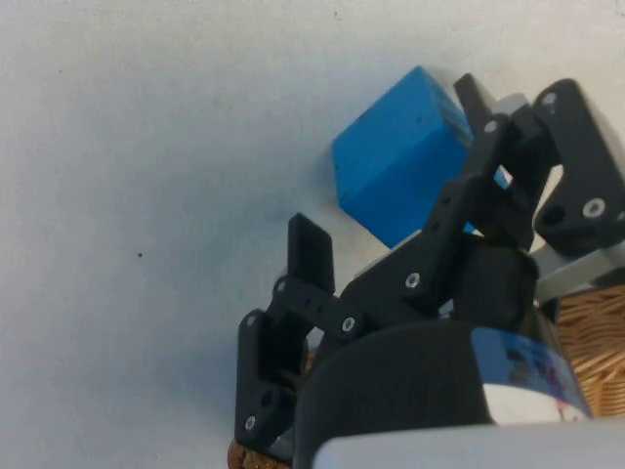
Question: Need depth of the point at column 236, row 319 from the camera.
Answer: 33.7 centimeters

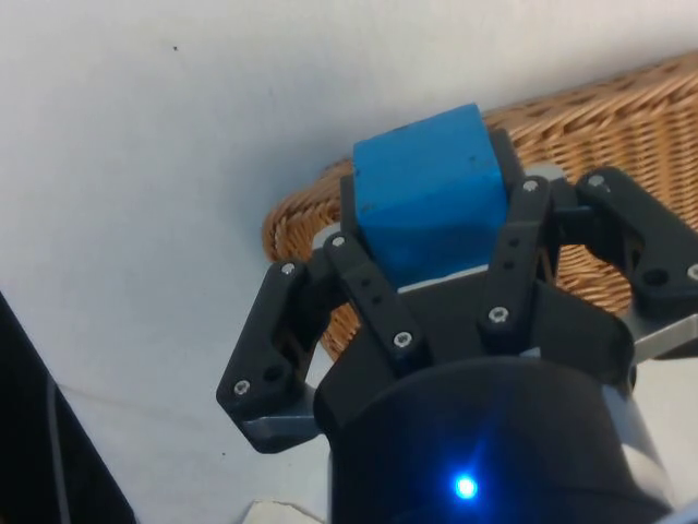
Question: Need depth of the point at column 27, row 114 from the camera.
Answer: 40.2 centimeters

